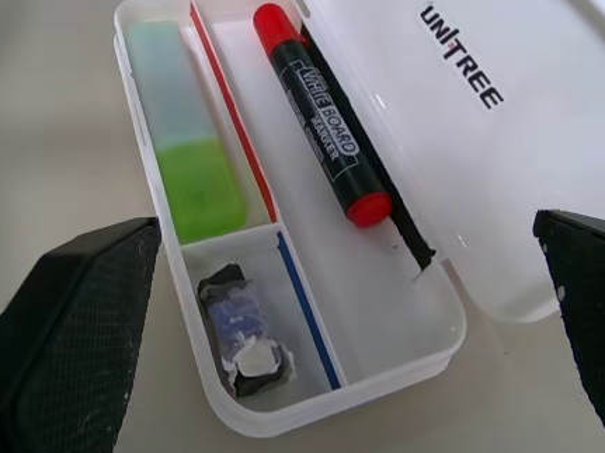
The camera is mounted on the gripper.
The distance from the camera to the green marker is 19.9 cm.
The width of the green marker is 2.4 cm.
